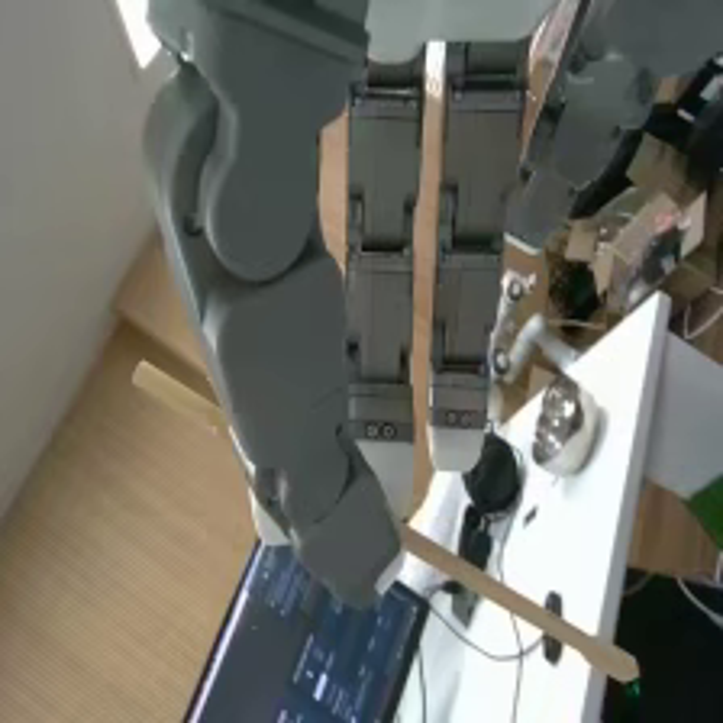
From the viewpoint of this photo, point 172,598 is 235.0 centimeters away.
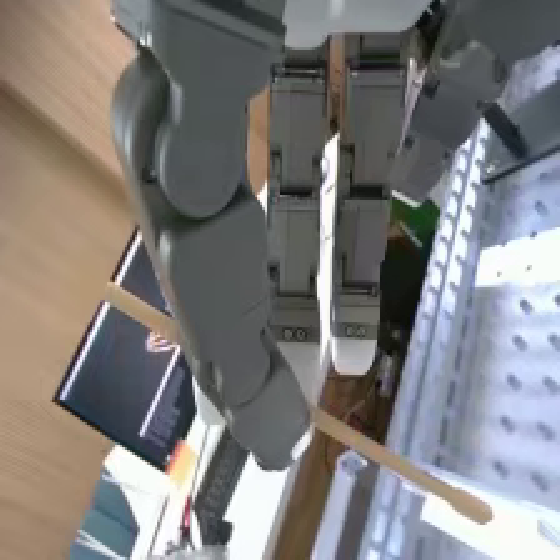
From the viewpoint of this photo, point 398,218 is 146.6 centimeters away.
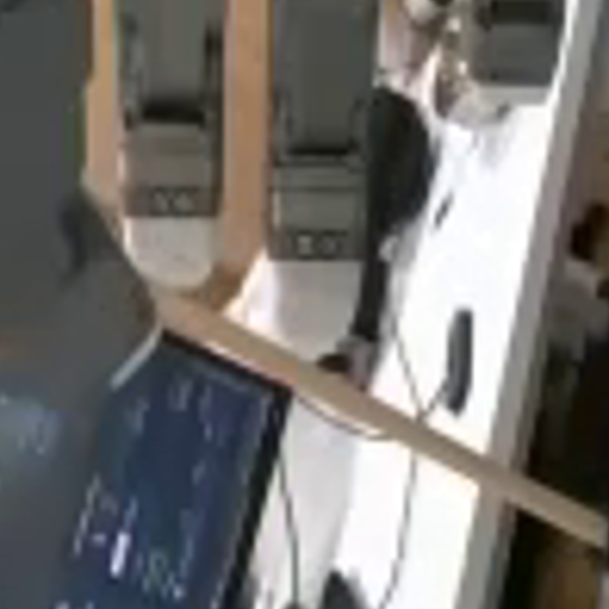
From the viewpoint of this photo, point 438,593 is 58.1 centimeters away.
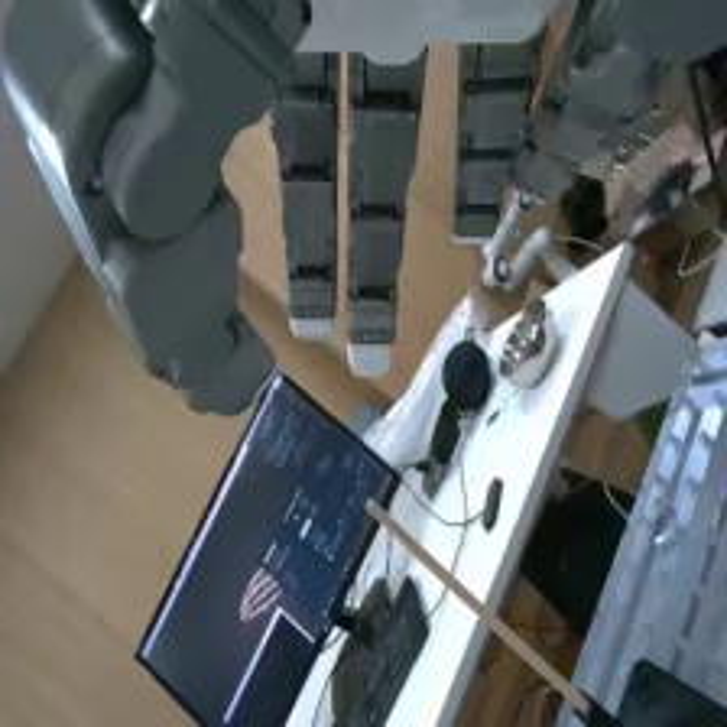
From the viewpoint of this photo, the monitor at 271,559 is 92.7 centimeters away.
